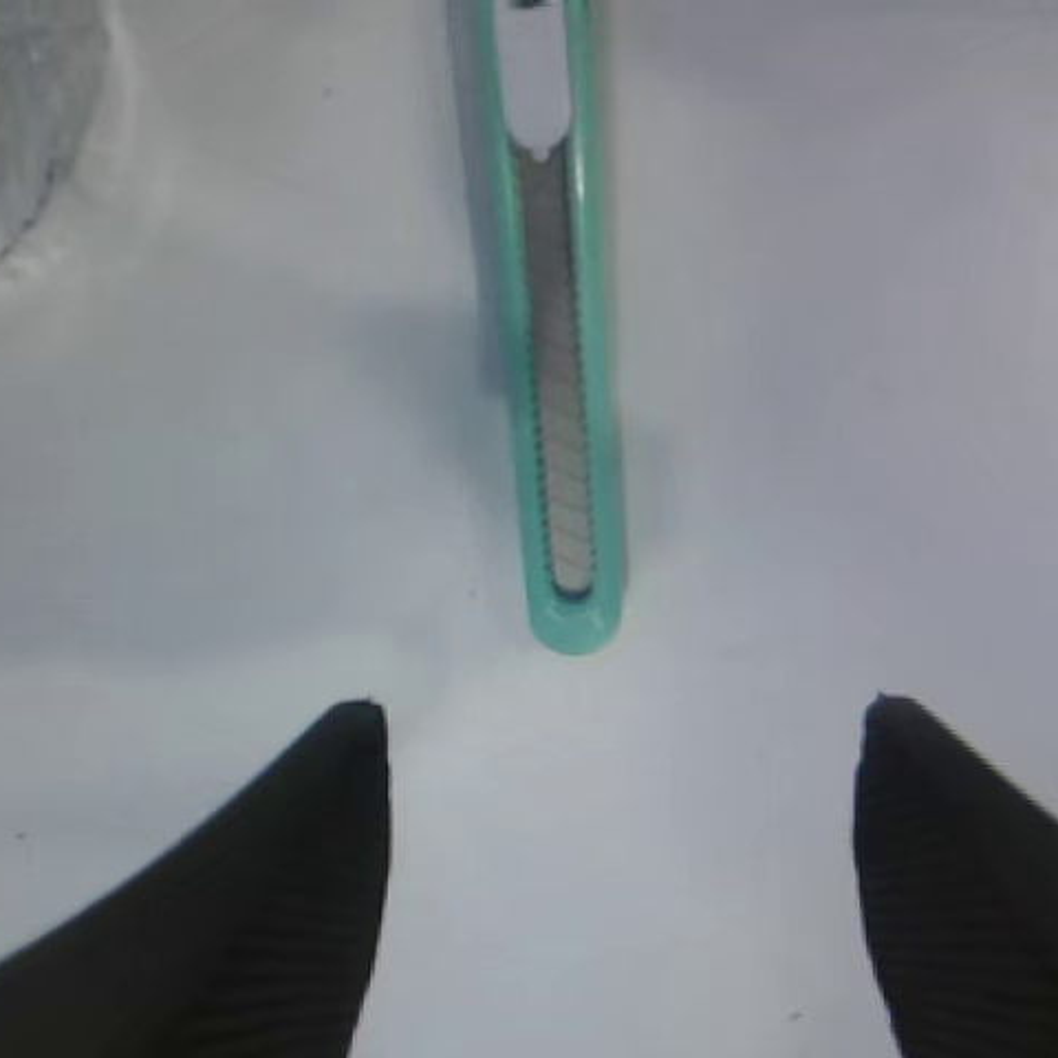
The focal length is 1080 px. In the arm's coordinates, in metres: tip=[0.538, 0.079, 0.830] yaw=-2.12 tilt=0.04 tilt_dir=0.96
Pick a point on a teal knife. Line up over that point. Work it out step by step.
Teal knife: at (563, 331)
Going straight down, the gripper lands at: (634, 579)
Offset right in the picture ≈ -0.011 m
Offset up in the picture ≈ 0.039 m
Picture right, in the arm's axes = (cos(yaw), sin(yaw)) = (cos(-2.12), sin(-2.12)) = (-0.522, -0.853)
Picture up, in the arm's axes = (-sin(yaw), cos(yaw)) = (0.853, -0.522)
Move = offset right × picture right + offset up × picture up = -0.011 × (-0.522, -0.853) + 0.039 × (0.853, -0.522) = (0.039, -0.011) m
Target = tip + move = (0.538, 0.079) + (0.039, -0.011) = (0.577, 0.068) m
Length of the move = √(0.039² + (-0.011)²) = 0.041 m
Lined up before the move (within 0.02 m)? 0.041 ≥ 0.02, so no
